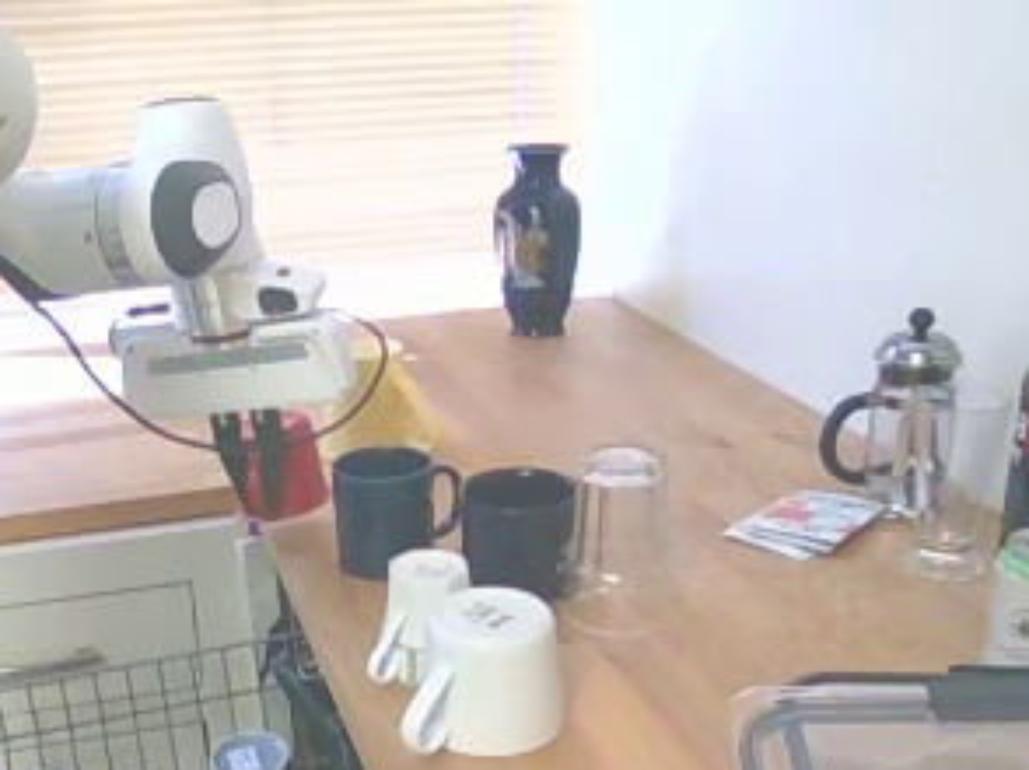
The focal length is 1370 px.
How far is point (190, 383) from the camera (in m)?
1.154
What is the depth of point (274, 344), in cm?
112.4
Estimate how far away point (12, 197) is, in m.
1.003
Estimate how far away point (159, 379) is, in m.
1.160
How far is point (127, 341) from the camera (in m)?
1.153
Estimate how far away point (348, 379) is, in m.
1.124
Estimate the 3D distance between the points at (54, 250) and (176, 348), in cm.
16.0
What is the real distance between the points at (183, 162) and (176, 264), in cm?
7.5
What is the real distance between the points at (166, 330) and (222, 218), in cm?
14.5
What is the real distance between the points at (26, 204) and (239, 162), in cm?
17.4
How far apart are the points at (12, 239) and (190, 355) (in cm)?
19.3
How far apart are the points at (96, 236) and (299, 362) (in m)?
0.206
